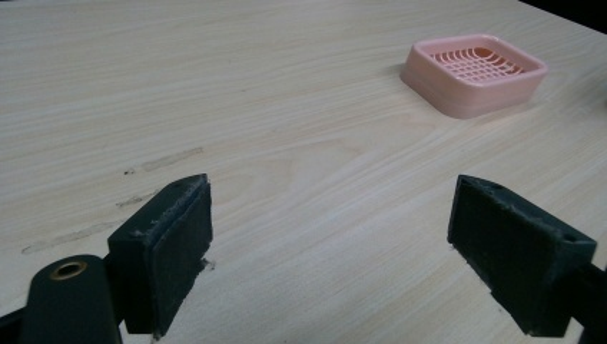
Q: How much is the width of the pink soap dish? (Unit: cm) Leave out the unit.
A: 13.3
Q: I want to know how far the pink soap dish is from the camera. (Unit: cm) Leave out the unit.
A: 26.2
